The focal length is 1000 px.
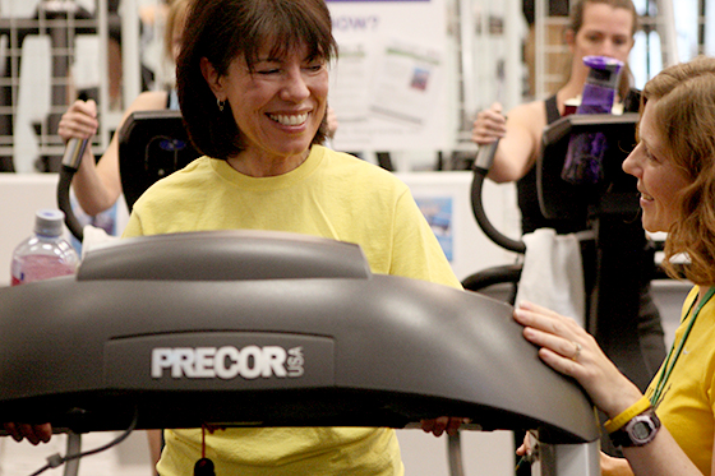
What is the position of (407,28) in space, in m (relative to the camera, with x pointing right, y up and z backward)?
(0.18, 0.73, -3.53)

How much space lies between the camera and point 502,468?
3.59 m

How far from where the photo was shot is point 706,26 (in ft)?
15.4

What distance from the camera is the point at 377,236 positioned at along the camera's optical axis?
4.33ft

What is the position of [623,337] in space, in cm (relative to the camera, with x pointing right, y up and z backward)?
(57, -21, -210)

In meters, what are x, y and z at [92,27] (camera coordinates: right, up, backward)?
(-1.04, 0.82, -4.03)

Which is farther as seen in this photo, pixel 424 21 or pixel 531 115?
pixel 424 21

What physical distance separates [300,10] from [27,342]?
63 cm

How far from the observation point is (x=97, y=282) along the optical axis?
887mm

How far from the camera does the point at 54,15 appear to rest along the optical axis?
404 cm

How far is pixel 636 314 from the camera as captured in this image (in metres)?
2.10

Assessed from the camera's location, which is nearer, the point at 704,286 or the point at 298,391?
the point at 298,391

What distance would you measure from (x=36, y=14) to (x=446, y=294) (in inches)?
149

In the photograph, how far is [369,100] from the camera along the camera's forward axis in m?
3.54

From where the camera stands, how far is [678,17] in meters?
4.55

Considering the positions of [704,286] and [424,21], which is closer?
[704,286]

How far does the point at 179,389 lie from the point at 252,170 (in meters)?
0.60

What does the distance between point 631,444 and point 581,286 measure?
1221 mm

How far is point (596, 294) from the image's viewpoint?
6.91 ft

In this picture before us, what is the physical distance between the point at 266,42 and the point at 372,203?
9.9 inches

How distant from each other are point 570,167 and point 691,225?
0.89m

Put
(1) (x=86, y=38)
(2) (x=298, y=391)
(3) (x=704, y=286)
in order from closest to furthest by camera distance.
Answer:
(2) (x=298, y=391)
(3) (x=704, y=286)
(1) (x=86, y=38)

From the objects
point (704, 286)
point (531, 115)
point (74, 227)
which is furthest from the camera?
point (531, 115)
